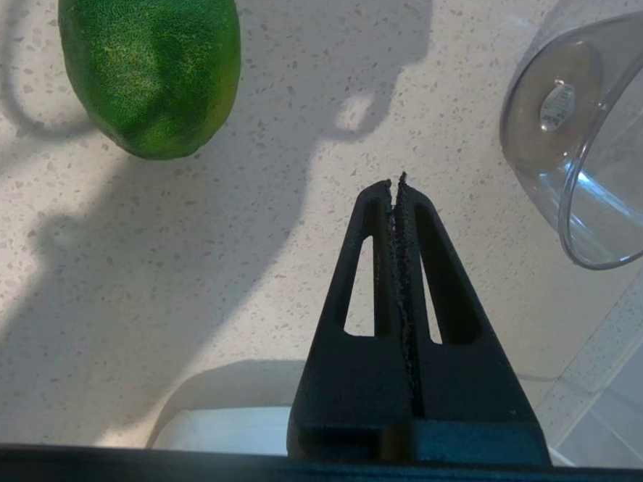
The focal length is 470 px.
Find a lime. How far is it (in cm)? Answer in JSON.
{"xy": [150, 55], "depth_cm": 15.2}
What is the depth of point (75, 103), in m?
0.20
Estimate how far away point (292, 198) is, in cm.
26.4
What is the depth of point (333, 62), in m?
0.24
